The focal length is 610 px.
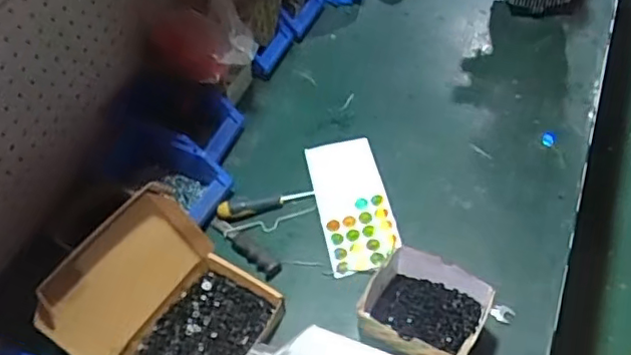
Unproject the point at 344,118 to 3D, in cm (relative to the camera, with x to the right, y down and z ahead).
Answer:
(5.4, -10.3, 105.8)

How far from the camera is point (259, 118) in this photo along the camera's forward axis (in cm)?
107.1

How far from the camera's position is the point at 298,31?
118.4cm

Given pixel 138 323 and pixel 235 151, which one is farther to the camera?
pixel 235 151

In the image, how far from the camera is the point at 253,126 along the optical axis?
1.057 m

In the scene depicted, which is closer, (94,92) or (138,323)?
(138,323)

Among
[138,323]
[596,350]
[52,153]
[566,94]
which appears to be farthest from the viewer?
[596,350]

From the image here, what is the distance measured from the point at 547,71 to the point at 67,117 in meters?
0.826

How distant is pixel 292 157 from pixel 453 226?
0.299m

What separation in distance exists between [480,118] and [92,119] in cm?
63.3

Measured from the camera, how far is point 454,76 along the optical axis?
1123 millimetres

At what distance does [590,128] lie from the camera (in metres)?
1.001

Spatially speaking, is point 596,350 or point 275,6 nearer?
point 275,6

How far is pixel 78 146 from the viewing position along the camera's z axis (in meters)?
0.992

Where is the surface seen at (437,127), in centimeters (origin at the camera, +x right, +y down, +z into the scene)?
(21.3, -8.6, 102.4)

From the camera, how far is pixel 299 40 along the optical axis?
47.10 inches

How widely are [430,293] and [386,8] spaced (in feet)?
2.326

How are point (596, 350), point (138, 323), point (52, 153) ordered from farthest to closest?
point (596, 350) → point (52, 153) → point (138, 323)

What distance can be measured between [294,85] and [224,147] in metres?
0.193

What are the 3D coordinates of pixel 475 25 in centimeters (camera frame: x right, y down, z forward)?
(32.8, -31.1, 120.1)

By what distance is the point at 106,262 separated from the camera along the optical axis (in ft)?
2.610

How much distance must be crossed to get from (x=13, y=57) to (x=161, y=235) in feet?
0.988

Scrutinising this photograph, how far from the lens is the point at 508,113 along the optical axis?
1.030 meters
